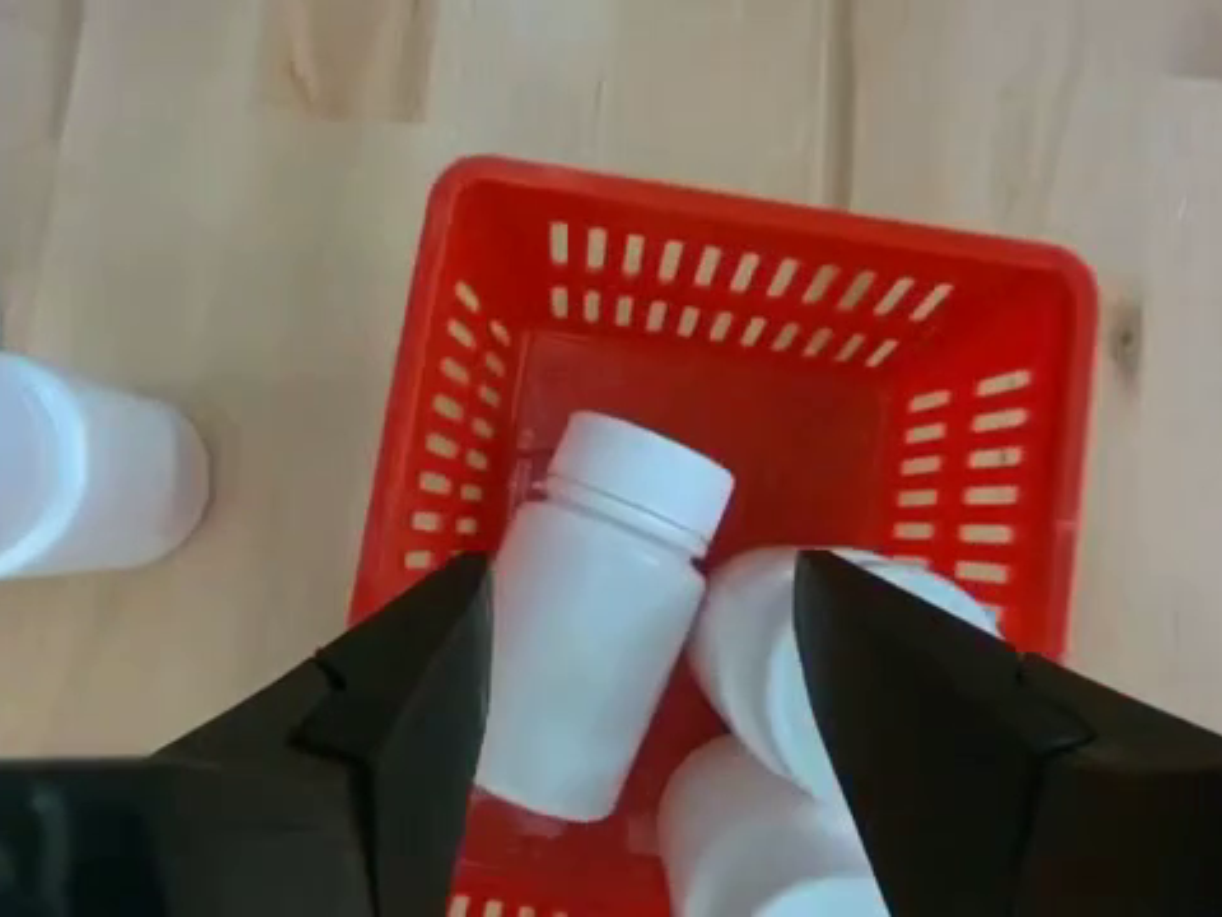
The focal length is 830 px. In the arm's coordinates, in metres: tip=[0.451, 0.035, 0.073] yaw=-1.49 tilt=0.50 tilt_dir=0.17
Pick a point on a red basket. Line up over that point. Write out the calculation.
Red basket: at (846, 347)
Where the gripper would land: (652, 584)
Offset right in the image ~ 0.043 m
Offset up in the image ~ 0.051 m
Image right, in the arm's axes = (cos(yaw), sin(yaw)) = (cos(-1.49), sin(-1.49)) = (0.081, -0.997)
Image up, in the arm's axes = (-sin(yaw), cos(yaw)) = (0.997, 0.081)
Move = offset right * image right + offset up * image up = 0.043 * (0.081, -0.997) + 0.051 * (0.997, 0.081) = (0.054, -0.039) m
Target = tip + move = (0.451, 0.035) + (0.054, -0.039) = (0.505, -0.004) m
Length of the move = sqrt(0.054**2 + (-0.039)**2) = 0.067 m
Lined up before the move (within 0.02 m)? 0.067 >= 0.02, so no
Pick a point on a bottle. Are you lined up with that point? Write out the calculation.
Bottle: at (596, 582)
Where the gripper would land: (652, 584)
Offset right in the image ~ -0.010 m
Offset up in the image ~ 0.001 m
Image right, in the arm's axes = (cos(yaw), sin(yaw)) = (cos(-1.49), sin(-1.49)) = (0.081, -0.997)
Image up, in the arm's axes = (-sin(yaw), cos(yaw)) = (0.997, 0.081)
Move = offset right * image right + offset up * image up = -0.010 * (0.081, -0.997) + 0.001 * (0.997, 0.081) = (0.000, 0.010) m
Target = tip + move = (0.451, 0.035) + (0.000, 0.010) = (0.451, 0.045) m
Length of the move = sqrt(0.000**2 + 0.010**2) = 0.010 m
Lined up (within 0.02 m)? 0.010 < 0.02, so yes
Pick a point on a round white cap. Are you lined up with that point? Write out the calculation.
Round white cap: at (630, 462)
Where the gripper would land: (652, 584)
Offset right in the image ~ -0.004 m
Offset up in the image ~ 0.022 m
Image right, in the arm's axes = (cos(yaw), sin(yaw)) = (cos(-1.49), sin(-1.49)) = (0.081, -0.997)
Image up, in the arm's axes = (-sin(yaw), cos(yaw)) = (0.997, 0.081)
Move = offset right * image right + offset up * image up = -0.004 * (0.081, -0.997) + 0.022 * (0.997, 0.081) = (0.022, 0.006) m
Target = tip + move = (0.451, 0.035) + (0.022, 0.006) = (0.473, 0.041) m
Length of the move = sqrt(0.022**2 + 0.006**2) = 0.023 m
Lined up (within 0.02 m)? 0.023 >= 0.02, so no
